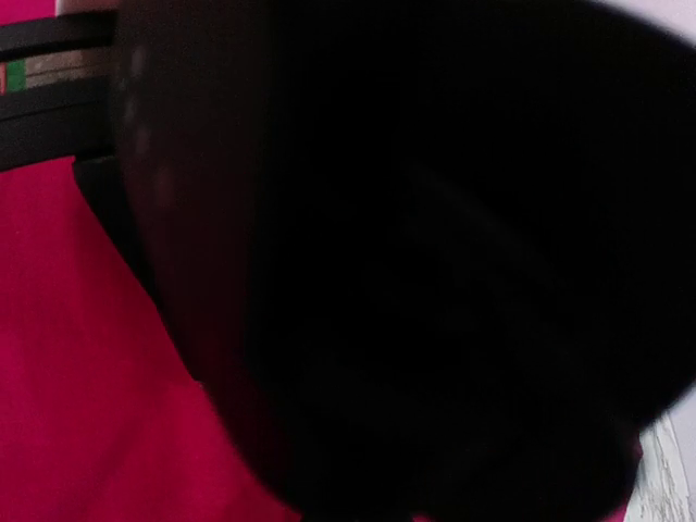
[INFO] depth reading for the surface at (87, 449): 8.1cm
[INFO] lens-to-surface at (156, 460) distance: 9.1cm
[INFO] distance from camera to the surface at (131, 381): 10.0cm
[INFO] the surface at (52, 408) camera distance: 8.0cm
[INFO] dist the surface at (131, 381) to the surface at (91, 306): 2.9cm
